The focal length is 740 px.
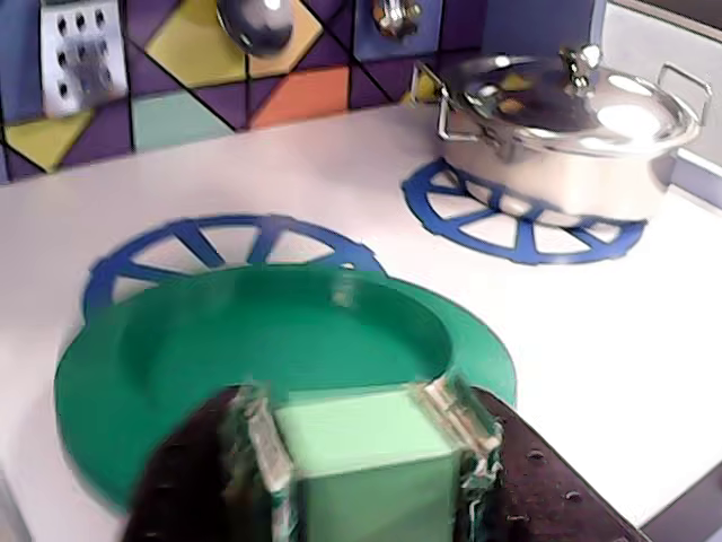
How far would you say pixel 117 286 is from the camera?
0.755 ft

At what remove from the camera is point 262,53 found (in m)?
0.32

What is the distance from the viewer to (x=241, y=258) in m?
0.25

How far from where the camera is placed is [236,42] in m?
0.32

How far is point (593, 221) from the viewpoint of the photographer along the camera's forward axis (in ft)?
0.98

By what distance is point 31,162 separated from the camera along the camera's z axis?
0.29 m

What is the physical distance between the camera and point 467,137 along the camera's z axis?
0.31 meters

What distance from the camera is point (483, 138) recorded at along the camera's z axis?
0.30m

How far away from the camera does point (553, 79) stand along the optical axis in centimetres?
32.5
